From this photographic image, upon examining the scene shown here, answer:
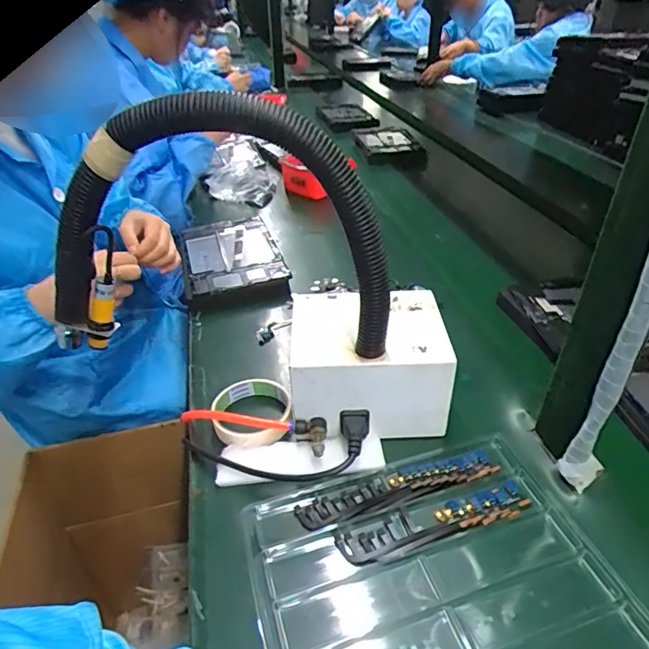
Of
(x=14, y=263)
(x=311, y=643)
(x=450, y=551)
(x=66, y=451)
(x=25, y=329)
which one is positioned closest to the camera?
(x=311, y=643)

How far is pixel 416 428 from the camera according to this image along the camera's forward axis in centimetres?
49.8

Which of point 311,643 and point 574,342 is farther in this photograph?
point 574,342

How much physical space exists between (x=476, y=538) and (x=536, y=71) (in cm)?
183.7

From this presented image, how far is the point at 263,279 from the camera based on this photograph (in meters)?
0.742

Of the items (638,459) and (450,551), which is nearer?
(450,551)

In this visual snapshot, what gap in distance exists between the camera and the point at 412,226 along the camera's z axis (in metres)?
1.066

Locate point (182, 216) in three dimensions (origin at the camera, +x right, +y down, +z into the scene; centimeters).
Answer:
(-30.1, -22.8, 102.2)

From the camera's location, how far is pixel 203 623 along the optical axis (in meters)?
0.358

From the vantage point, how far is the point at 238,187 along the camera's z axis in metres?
1.045

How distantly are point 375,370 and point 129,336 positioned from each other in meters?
0.466

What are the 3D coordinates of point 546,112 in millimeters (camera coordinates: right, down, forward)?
(684, -651, 1482)

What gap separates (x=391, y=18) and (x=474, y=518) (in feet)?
8.651

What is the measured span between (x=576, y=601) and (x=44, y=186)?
2.423 feet

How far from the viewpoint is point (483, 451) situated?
482mm

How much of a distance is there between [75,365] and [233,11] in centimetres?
189.3

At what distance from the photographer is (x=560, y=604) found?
365 millimetres

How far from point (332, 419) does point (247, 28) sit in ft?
7.238

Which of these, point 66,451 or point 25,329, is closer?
point 25,329

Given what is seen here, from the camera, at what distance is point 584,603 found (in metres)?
0.364

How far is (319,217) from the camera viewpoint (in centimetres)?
99.0

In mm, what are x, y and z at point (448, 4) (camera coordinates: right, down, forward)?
(524, -1352, 2037)

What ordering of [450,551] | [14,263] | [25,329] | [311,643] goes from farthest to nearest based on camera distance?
[14,263] > [25,329] > [450,551] > [311,643]
